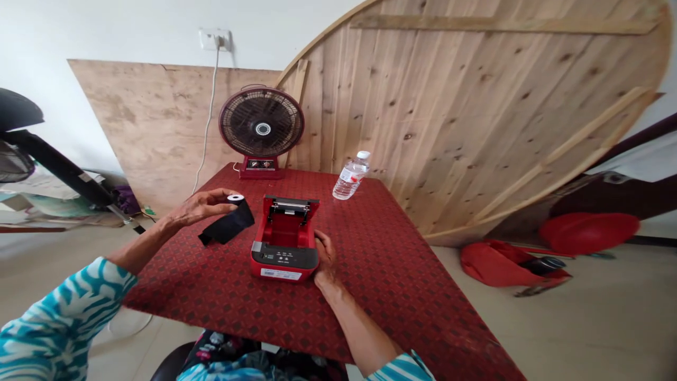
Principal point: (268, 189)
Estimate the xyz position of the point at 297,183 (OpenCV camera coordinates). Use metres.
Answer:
(0.117, -0.030, 0.694)

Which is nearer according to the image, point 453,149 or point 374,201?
point 374,201

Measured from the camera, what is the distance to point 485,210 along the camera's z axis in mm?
1080

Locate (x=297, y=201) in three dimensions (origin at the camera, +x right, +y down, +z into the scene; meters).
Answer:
(0.060, 0.034, 0.356)

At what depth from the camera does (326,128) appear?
0.796 m

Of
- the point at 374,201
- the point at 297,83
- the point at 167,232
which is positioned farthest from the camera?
the point at 297,83

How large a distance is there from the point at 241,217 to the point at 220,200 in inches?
2.51

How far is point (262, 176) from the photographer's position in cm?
72.2

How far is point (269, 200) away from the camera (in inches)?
14.25

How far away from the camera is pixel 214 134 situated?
0.896 meters

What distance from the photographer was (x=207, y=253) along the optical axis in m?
0.394

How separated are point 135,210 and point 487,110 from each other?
7.165ft

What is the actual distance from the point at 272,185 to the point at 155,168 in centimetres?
86.5

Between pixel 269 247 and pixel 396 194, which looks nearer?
pixel 269 247

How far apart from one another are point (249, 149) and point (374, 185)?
55.4 centimetres

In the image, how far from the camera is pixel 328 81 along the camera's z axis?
684 millimetres

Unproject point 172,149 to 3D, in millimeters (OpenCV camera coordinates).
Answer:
(-570, -307, 999)

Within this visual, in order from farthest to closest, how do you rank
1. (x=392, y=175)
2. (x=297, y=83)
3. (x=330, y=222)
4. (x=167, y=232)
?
(x=392, y=175) > (x=297, y=83) > (x=330, y=222) > (x=167, y=232)

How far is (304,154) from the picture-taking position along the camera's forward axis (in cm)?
88.1

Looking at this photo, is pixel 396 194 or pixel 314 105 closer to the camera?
pixel 314 105

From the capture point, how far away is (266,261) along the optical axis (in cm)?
29.1

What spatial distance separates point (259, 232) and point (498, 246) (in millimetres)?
1821

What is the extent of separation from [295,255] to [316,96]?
80.1 cm
